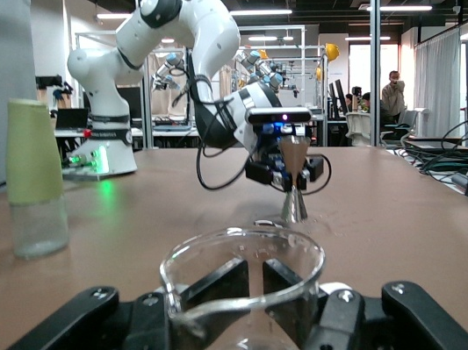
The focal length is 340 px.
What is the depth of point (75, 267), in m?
0.48
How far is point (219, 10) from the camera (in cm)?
81.7
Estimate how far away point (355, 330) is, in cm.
9.8
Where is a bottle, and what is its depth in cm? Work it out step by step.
Position in the image: (34, 178)
Opposite edges: (25, 99), (42, 255)
Size in pixels = sqrt((42 - 25)^2 + (255 - 99)^2) = 157 px
True size ≈ 23.5 cm
Distance = focal length * true size / size in pixels = 340 * 23.5 / 157 = 50.9 cm
